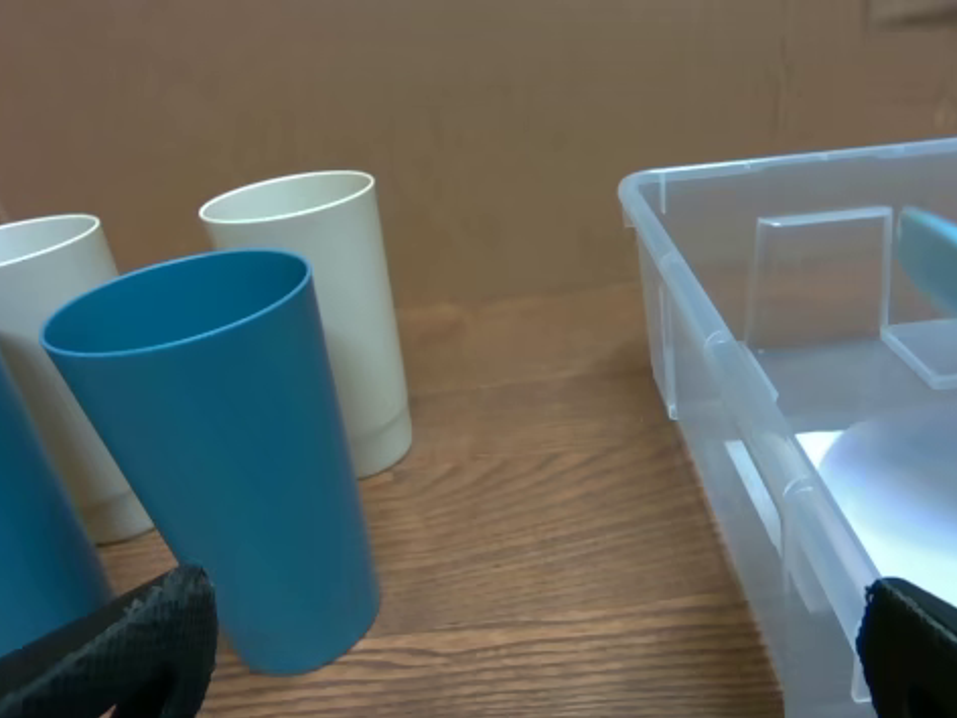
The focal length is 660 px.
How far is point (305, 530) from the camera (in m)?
0.253
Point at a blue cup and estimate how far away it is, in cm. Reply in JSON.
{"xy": [183, 345], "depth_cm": 19.9}
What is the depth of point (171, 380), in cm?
20.3
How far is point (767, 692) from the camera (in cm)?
25.4
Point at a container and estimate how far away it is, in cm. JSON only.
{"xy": [899, 455], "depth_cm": 33.8}
